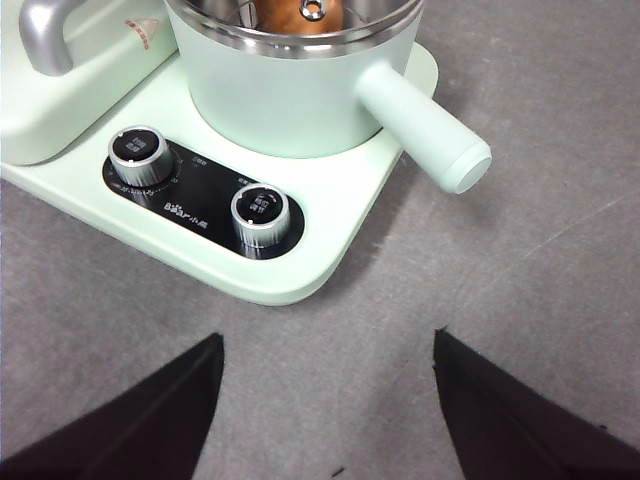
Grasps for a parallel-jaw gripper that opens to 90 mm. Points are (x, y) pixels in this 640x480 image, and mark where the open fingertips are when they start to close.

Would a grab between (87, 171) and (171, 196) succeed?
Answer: No

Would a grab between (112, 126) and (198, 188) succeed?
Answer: Yes

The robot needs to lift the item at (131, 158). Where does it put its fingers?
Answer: [[104, 188], [177, 141]]

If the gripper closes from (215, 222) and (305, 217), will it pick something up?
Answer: Yes

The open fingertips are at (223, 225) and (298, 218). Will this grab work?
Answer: Yes

